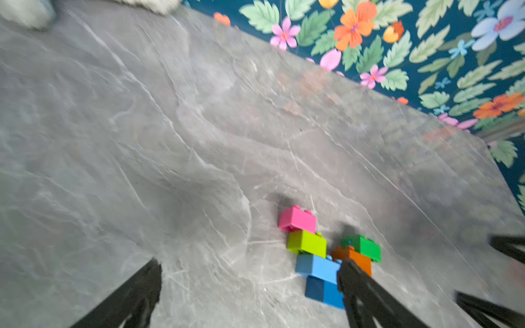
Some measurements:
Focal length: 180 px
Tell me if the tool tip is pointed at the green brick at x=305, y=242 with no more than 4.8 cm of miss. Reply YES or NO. NO
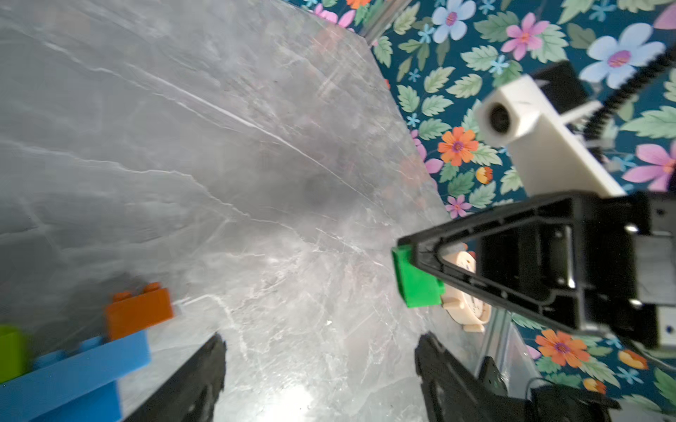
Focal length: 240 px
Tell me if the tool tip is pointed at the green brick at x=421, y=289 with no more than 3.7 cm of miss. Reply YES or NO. NO
